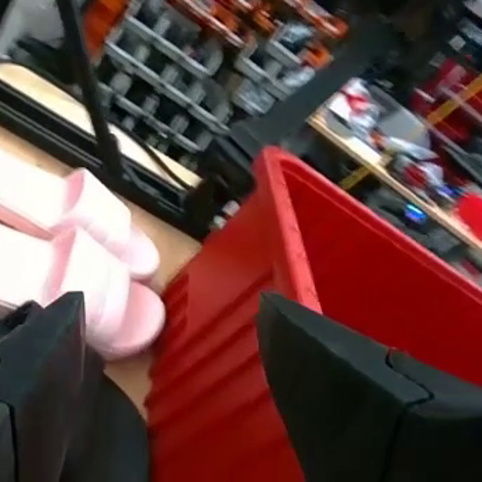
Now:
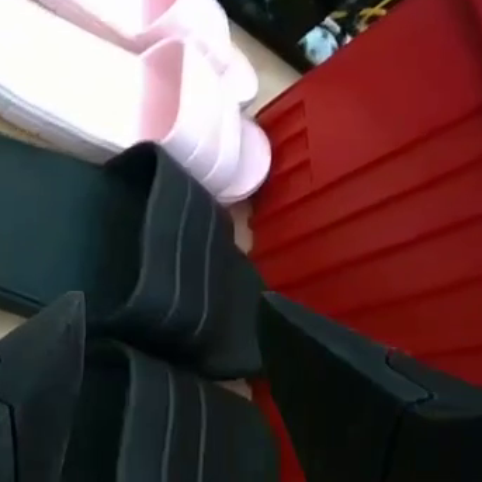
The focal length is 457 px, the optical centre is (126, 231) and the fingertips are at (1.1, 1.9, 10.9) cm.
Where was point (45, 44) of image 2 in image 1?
out of view
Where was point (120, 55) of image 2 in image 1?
[33, 242]
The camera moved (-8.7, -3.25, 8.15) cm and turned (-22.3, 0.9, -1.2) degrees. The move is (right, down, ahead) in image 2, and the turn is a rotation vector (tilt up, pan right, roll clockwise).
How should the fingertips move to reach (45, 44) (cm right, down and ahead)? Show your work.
Match in image 1: out of view, so can't triangulate
Estimated depth ≈ 28.0 cm
Right of the camera = (x - centre x) * depth / focal length = (45 - 126) * 28.0 / 457 = -5.0 cm
Down from the camera = (y - centre y) * depth / focal length = (44 - 231) * 28.0 / 457 = -11.5 cm
From the fingertips = (right, down, depth) - fingertips = (-5.0, -11.5, 28.0) - (1.1, 1.9, 10.9) = (-6.1, -13.4, 17.1) cm
Would closing now pinch that exact spot? no
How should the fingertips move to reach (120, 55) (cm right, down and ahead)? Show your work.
Match in image 1: (33, 242)
Lens distortion: small
Corrected for the turn = (33, 242) rotated by (22.3, -0.9, 1.2) degrees = (20, 54)
Disparity in x = 20 - 120 = -100 px
Pixels from centre = 20 - 126 = -106 px
Depth = (focal length * move right - pixels from centre * move ahead) / disparity = (457 * (-8.7) - (-106) * 8.15) / (-100) = (-3975.9 - (-863.9)) / (-100) = -3112 / (-100) = 31.1 cm
Right of the camera = (x - centre x) * depth / focal length = (120 - 126) * 31.1 / 457 = -0.4 cm
Down from the camera = (y - centre y) * depth / focal length = (55 - 231) * 31.1 / 457 = -12.0 cm
From the fingertips = (right, down, depth) - fingertips = (-0.4, -12.0, 31.1) - (1.1, 1.9, 10.9) = (-1.5, -13.9, 20.2) cm
Would closing now pinch that exact spot? no
